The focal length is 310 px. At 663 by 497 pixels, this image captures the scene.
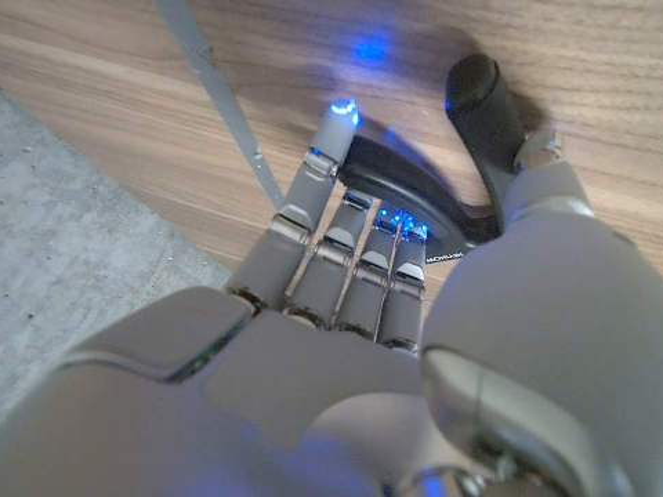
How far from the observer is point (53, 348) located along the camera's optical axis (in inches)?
15.59

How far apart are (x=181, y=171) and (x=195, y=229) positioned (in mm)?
175

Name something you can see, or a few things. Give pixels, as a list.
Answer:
- grip strengthener (485, 122)

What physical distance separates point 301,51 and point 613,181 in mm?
151

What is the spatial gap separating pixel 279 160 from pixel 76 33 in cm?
11.6

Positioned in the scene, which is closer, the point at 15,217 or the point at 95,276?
the point at 15,217

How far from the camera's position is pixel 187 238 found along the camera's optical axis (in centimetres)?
54.3

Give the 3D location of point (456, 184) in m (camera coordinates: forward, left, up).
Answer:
(0.168, -0.072, 0.034)

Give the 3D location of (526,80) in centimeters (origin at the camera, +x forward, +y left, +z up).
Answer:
(10.5, -7.2, 5.7)

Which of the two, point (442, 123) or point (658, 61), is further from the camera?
point (442, 123)

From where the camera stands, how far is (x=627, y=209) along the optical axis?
0.440 ft

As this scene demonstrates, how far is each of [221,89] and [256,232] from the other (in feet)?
0.691

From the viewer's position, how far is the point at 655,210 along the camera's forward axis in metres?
0.128

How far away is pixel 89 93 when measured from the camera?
24.3cm

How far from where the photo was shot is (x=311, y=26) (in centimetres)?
12.6

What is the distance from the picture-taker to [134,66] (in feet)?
0.643

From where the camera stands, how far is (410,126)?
0.481 feet
